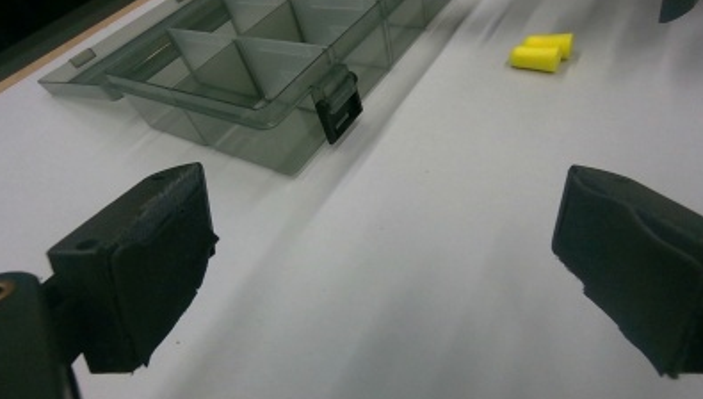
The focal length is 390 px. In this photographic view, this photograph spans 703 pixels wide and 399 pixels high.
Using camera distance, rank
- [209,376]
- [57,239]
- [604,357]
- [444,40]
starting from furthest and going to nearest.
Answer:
[444,40]
[57,239]
[209,376]
[604,357]

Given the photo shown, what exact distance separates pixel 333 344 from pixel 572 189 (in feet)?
0.294

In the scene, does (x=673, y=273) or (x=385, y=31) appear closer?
(x=673, y=273)

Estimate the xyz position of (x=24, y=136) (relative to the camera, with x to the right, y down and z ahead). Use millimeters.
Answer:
(-238, -46, 281)

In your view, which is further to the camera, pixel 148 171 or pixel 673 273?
pixel 148 171

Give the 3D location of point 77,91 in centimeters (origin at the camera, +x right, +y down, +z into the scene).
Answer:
(-21.0, -8.3, 29.6)

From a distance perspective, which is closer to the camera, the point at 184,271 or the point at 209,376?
the point at 184,271

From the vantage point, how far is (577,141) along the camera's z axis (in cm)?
16.7

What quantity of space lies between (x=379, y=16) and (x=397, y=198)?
10.1 centimetres

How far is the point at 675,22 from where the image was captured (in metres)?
0.206

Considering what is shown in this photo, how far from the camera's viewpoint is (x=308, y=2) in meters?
0.226

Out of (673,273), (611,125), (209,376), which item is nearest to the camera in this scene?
(673,273)

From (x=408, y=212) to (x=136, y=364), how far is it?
0.378 feet

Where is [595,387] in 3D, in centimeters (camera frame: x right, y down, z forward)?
(6.9, 5.3, 10.8)

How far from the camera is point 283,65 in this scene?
20.2 cm

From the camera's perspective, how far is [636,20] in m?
0.215

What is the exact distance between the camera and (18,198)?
0.231 m

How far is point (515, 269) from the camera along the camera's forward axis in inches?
5.34

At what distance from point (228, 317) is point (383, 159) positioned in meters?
0.097

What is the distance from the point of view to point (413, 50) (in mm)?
243

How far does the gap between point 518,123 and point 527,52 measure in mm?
48

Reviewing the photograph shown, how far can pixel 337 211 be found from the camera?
0.561 ft

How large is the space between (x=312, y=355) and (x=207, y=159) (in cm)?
13.1
